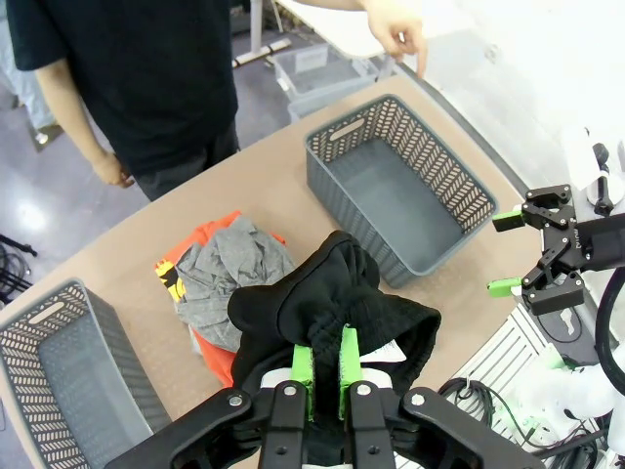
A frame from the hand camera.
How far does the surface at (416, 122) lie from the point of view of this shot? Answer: 0.622m
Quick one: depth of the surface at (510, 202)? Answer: 0.711m
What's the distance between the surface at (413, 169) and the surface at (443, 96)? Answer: 1.503m
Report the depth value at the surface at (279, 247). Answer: 0.567m
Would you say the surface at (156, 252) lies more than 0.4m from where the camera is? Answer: yes
